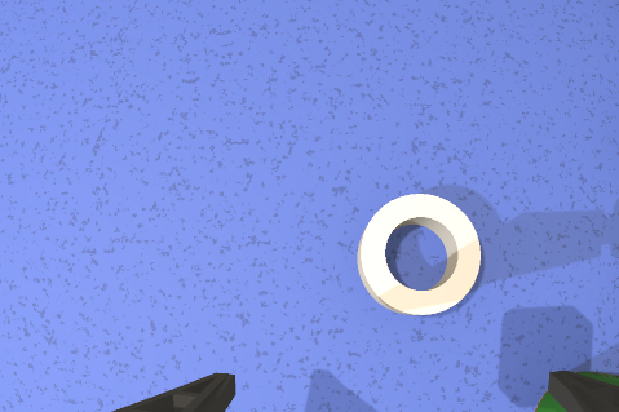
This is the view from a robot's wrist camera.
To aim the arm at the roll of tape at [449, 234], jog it 29 mm right and 41 mm up.
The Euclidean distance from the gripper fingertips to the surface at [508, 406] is 108 mm.
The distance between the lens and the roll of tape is 228 mm.
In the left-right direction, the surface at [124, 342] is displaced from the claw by 119 mm left.
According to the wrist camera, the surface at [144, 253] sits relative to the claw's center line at 30 mm up.
